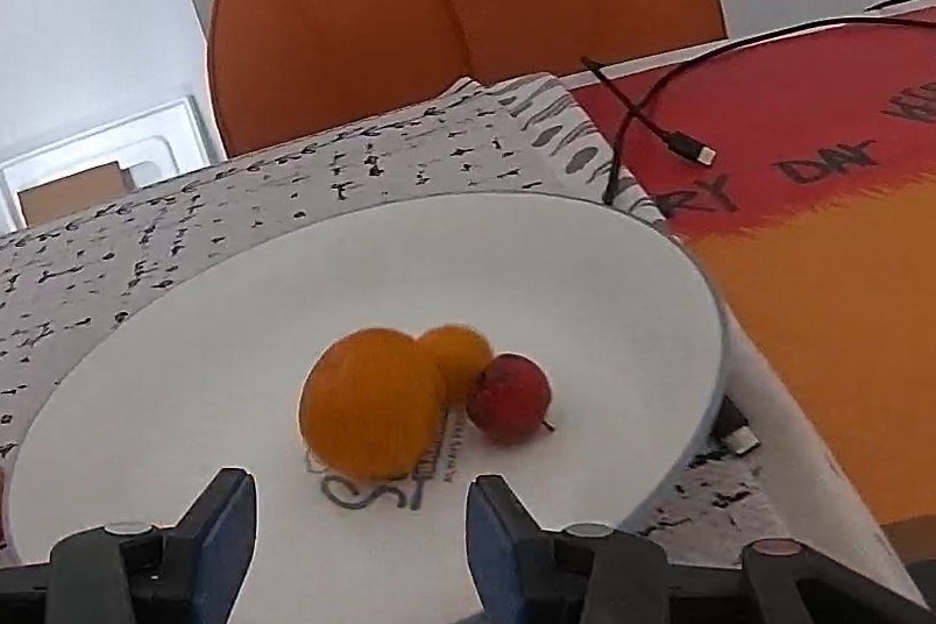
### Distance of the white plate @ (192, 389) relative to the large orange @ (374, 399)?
8.9 centimeters

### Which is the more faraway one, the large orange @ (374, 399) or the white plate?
the white plate

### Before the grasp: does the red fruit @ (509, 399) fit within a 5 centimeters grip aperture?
yes

